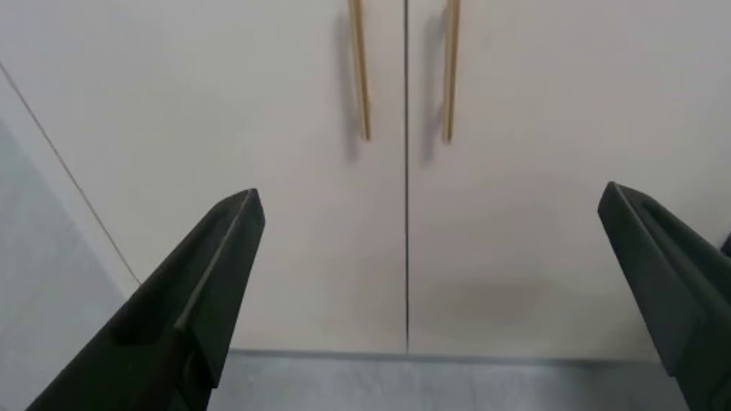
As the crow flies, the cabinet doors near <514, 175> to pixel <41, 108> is 0.475 metres.
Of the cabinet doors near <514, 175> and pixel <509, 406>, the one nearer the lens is the cabinet doors near <514, 175>.
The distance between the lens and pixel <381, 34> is 0.393 metres.
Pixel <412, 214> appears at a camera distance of 0.530 metres.
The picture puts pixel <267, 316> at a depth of 0.684 metres.
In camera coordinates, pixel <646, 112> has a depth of 0.426 metres.
